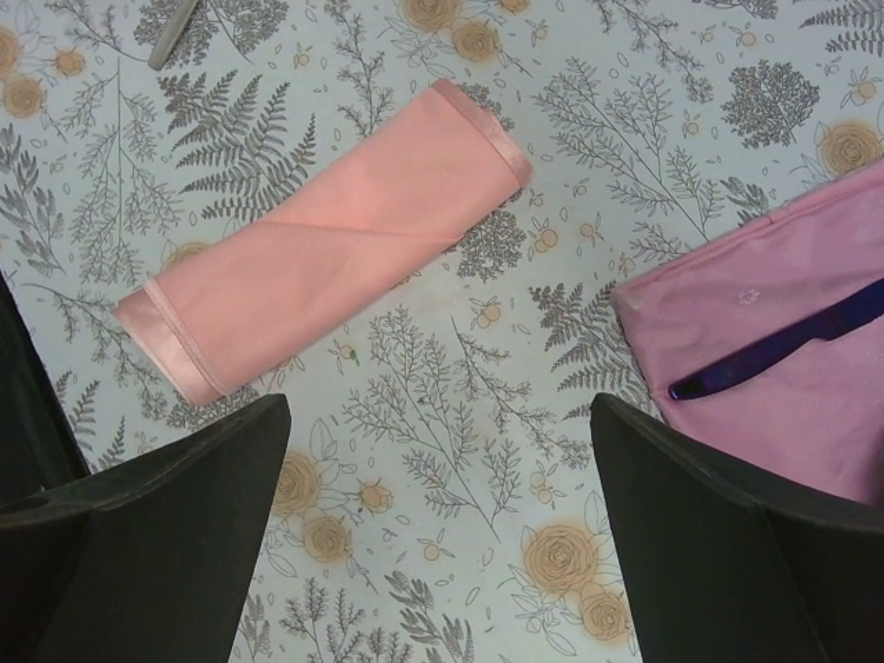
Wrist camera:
Which way, and how far, should the hand shift sideways to be centered on the shiny silver spoon located at (173,31)? Maybe 18.4 cm to the left.
what's the side-to-side gap from the fingers to the pink case located at (805,420) Approximately 21.7 cm to the right.
Give the along-axis distance from the fingertip plane to the pink case located at (805,420). Close to 8.8 cm.
How far does the hand have to reach forward to get level with the shiny silver spoon located at (173,31)? Still 31.3 cm.
